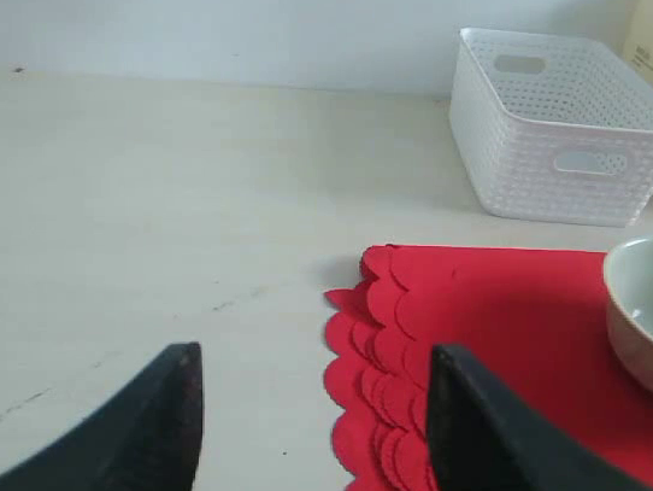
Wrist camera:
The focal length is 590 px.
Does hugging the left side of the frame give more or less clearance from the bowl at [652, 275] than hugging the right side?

More.

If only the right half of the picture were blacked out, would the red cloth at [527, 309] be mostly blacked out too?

Yes.

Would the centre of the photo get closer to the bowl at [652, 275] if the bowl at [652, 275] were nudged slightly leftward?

Yes.

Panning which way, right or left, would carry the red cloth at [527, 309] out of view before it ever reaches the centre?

Left.

